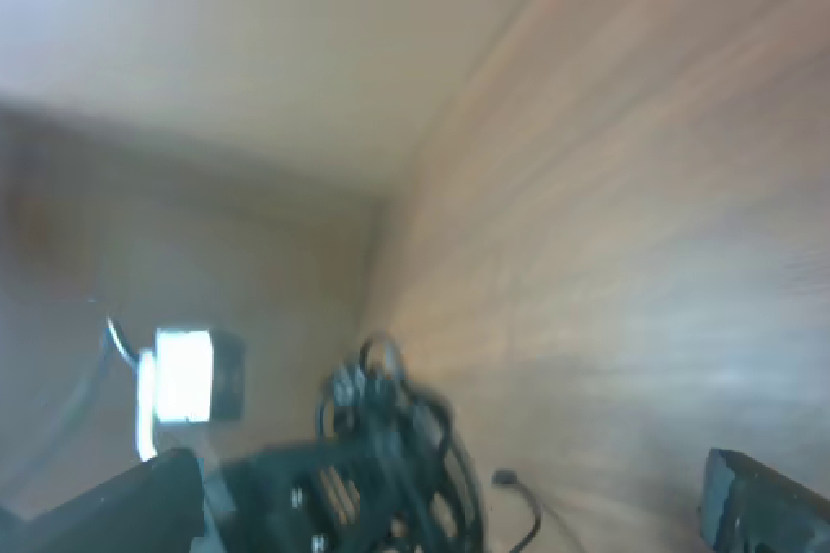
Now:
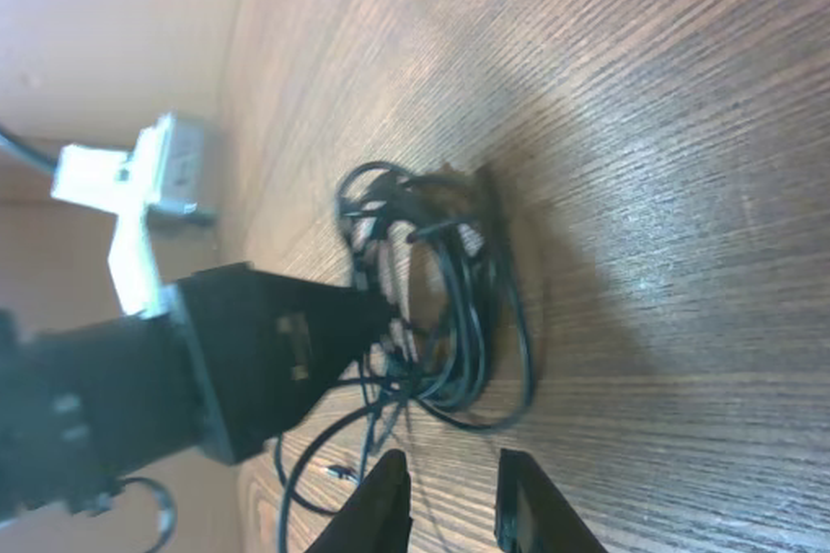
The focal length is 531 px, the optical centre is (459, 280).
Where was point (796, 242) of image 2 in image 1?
out of view
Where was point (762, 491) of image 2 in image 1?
out of view
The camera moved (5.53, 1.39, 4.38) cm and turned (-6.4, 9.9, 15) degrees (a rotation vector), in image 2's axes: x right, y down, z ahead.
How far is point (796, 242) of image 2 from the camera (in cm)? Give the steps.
In image 1: out of view, so can't triangulate
Depth ≈ 11.1 cm
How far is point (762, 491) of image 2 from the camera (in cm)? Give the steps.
In image 1: out of view, so can't triangulate
Depth ≈ 12.0 cm
